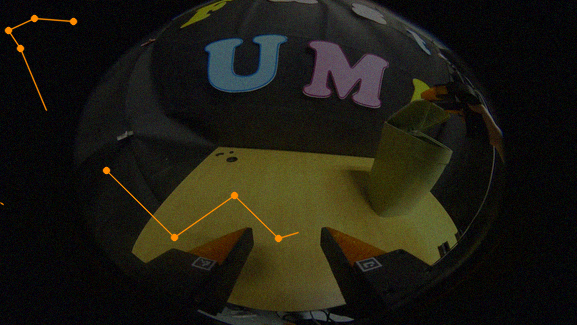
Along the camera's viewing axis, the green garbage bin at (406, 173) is 11.0 inches out.
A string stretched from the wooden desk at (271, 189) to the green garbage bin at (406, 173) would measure 16.5 inches.
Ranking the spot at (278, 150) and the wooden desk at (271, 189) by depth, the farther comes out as the spot at (278, 150).
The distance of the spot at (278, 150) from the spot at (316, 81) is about 17.1 inches.
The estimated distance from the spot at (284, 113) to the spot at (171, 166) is 26.8 inches.
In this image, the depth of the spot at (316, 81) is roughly 18.3 inches.
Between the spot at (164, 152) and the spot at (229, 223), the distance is 23.8 inches.
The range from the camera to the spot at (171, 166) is 23.9 inches.
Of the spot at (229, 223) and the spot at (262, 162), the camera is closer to the spot at (229, 223).
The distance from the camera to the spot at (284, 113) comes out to 22.3 inches.
